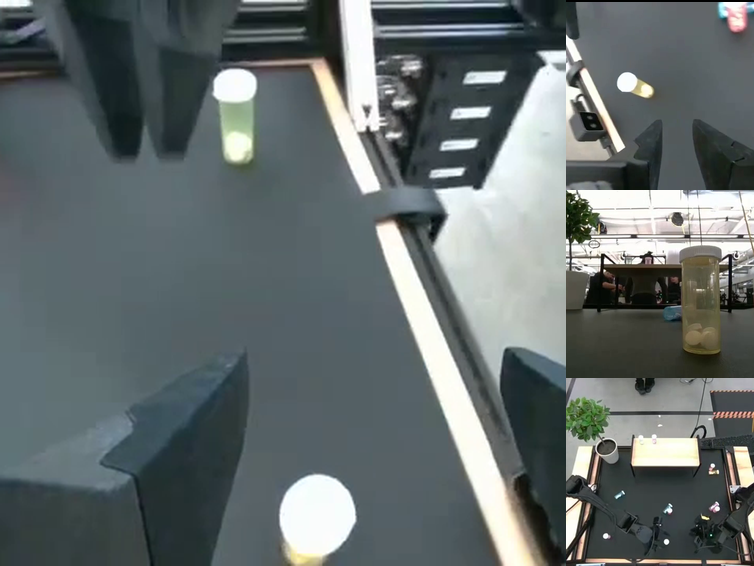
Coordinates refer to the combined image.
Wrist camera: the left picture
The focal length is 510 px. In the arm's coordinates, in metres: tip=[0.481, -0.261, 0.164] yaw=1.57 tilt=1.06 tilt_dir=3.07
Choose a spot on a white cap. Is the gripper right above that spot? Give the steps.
White cap: at (318, 508)
Where the gripper would land: (320, 519)
Offset right in the picture ≈ -0.001 m
Offset up in the picture ≈ 0.004 m
Picture right, in the arm's axes = (cos(yaw), sin(yaw)) = (cos(1.57), sin(1.57)) = (0.001, 1.000)
Picture up, in the arm's axes = (-sin(yaw), cos(yaw)) = (-1.000, 0.001)
Move = offset right × picture right + offset up × picture up = -0.001 × (0.001, 1.000) + 0.004 × (-1.000, 0.001) = (-0.004, -0.001) m
New position = tip + move = (0.481, -0.261) + (-0.004, -0.001) = (0.477, -0.262) m
Length of the move = √((-0.004)² + (-0.001)²) = 0.004 m
Lined up (within 0.02 m)? 0.004 < 0.02, so yes
